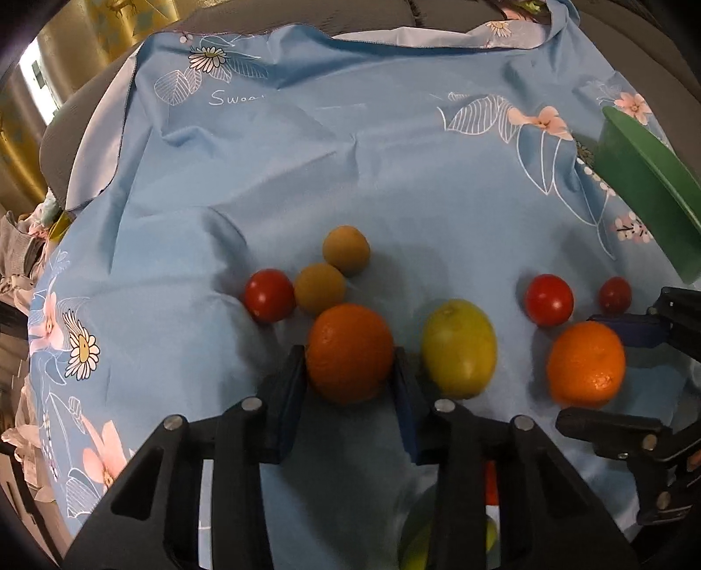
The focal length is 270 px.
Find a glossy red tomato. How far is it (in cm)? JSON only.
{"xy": [268, 295], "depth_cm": 12.8}
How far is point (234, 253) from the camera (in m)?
0.15
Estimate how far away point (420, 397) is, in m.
0.08
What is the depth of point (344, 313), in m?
0.11
